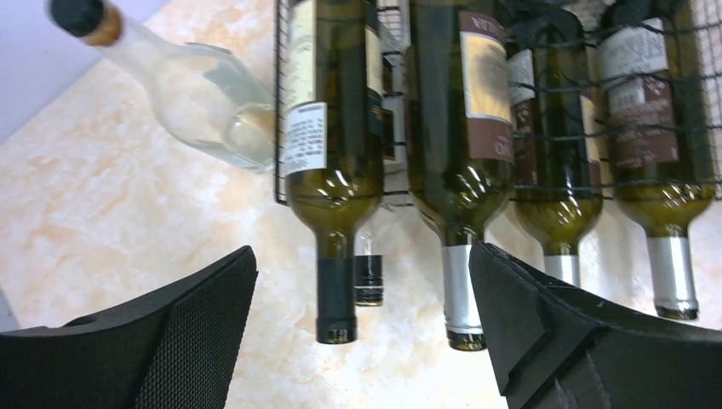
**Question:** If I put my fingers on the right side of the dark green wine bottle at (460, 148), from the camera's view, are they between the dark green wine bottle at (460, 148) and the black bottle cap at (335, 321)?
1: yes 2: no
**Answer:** 2

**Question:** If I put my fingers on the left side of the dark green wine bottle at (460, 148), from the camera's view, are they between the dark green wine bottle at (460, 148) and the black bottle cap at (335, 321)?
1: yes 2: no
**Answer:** 1

